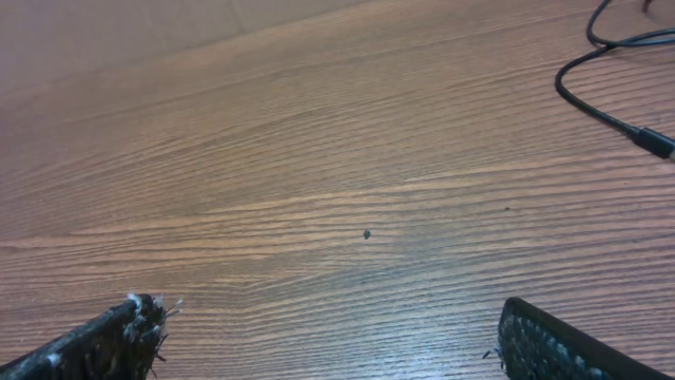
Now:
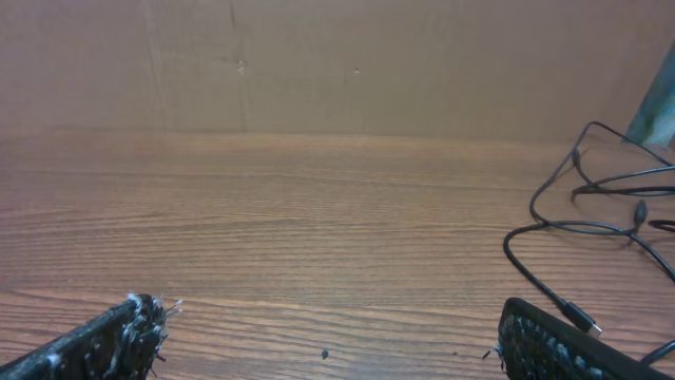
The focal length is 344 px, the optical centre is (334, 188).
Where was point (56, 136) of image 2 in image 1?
[64, 88]
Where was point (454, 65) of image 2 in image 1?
out of view
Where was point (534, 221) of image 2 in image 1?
[593, 47]
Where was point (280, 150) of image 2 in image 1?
[284, 42]
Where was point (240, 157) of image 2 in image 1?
[244, 61]
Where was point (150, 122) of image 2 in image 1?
[145, 49]
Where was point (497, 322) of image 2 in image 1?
[553, 168]
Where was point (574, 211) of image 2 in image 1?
[647, 22]
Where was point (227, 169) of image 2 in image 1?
[233, 77]
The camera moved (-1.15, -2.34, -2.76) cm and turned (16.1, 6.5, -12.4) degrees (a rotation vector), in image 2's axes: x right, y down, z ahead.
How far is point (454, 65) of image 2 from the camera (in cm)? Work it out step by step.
Same point in image 1: out of view, so can't triangulate
Depth ≈ 54.8 cm
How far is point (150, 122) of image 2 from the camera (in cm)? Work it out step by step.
Same point in image 1: (145, 49)
Lens distortion: small
Corrected for the turn = (145, 49) rotated by (-16.1, -6.5, 12.4) degrees = (135, 107)
Parallax in x = 135 - 150 = -15 px
Pixels from centre = 135 - 334 = -199 px
Depth = (focal length * move right - pixels from centre * move ahead) / parallax = (344 * (-1.15) - (-199) * (-2.76)) / (-15) = (-395.6 - 549.24) / (-15) = -944.84 / (-15) = 63.0 cm
